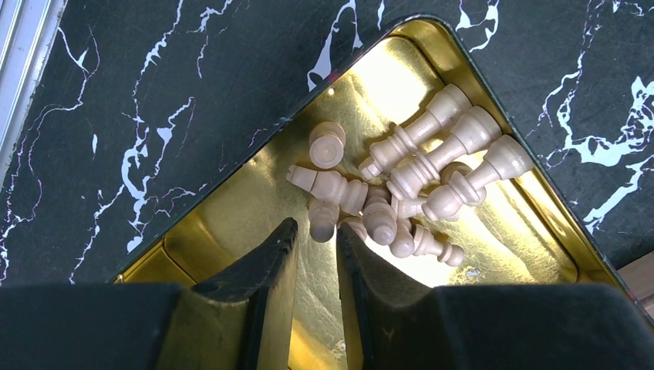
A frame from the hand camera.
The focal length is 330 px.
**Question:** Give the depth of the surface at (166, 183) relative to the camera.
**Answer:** Approximately 178 mm.

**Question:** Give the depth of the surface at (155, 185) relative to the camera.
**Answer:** Approximately 179 mm.

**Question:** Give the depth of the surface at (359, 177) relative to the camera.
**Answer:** Approximately 168 mm.

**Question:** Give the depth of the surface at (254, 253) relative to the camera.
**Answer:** Approximately 103 mm.

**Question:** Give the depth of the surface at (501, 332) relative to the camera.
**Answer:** Approximately 30 mm.

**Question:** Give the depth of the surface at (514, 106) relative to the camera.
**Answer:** Approximately 158 mm.

